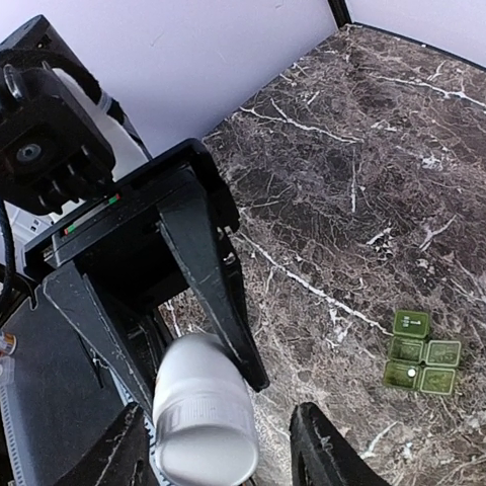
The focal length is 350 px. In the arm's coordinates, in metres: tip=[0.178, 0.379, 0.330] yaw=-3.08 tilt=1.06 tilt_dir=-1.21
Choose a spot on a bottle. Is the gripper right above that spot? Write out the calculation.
Bottle: at (204, 414)
Spot straight below the gripper: (221, 420)
Offset right in the picture ≈ 0.002 m
Offset up in the picture ≈ 0.001 m
Picture right, in the arm's axes = (cos(yaw), sin(yaw)) = (cos(-3.08), sin(-3.08)) = (-0.998, -0.062)
Picture up, in the arm's axes = (-sin(yaw), cos(yaw)) = (0.062, -0.998)
Move = offset right × picture right + offset up × picture up = 0.002 × (-0.998, -0.062) + 0.001 × (0.062, -0.998) = (-0.002, -0.001) m
Goal = tip + move = (0.178, 0.379) + (-0.002, -0.001) = (0.176, 0.378) m
Length of the move = √((-0.002)² + (-0.001)²) = 0.002 m
Lined up (within 0.02 m)? 0.002 < 0.02, so yes
